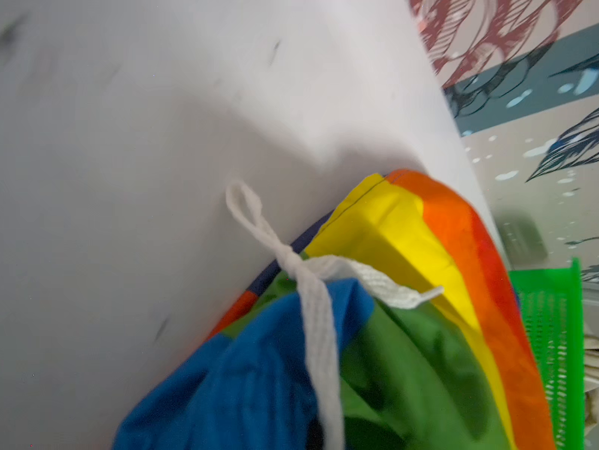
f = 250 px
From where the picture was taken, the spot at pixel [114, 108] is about 7.4 cm away.
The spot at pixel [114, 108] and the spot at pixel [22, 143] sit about 2.3 cm from each other.
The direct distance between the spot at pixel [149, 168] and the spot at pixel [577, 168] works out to 53.5 cm.
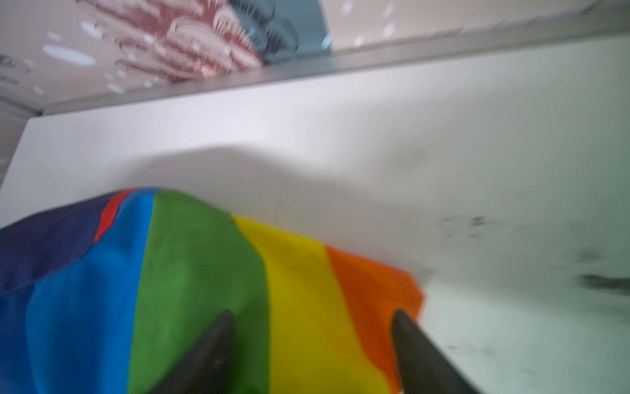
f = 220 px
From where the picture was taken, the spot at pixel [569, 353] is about 11.3 cm away.
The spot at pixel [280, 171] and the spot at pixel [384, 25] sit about 15.7 cm from each other.
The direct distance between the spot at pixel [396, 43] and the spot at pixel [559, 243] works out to 18.7 cm.
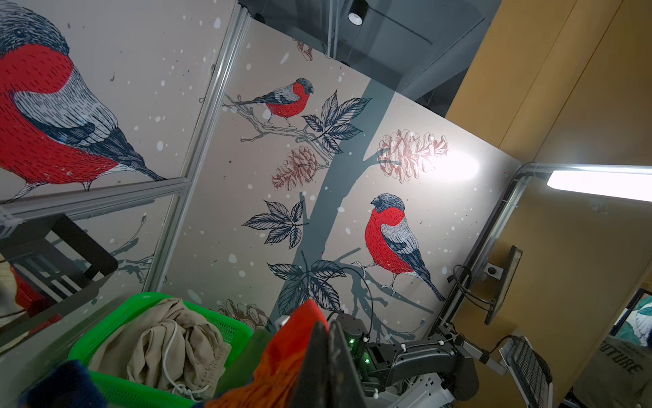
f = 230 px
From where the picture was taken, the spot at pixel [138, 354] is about 52.4 cm away.
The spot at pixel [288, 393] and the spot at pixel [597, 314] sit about 139.8 cm from each other.
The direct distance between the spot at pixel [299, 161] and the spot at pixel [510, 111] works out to 92.4 cm.
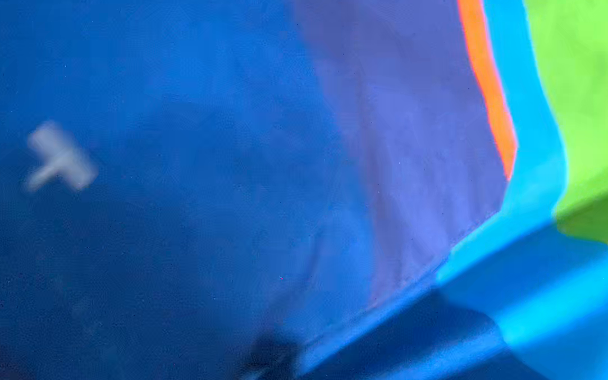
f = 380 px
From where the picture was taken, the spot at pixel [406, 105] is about 10.5 cm away.
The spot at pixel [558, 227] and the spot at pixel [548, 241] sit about 0.9 cm from each other.
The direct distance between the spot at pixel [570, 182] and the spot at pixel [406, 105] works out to 8.5 cm.
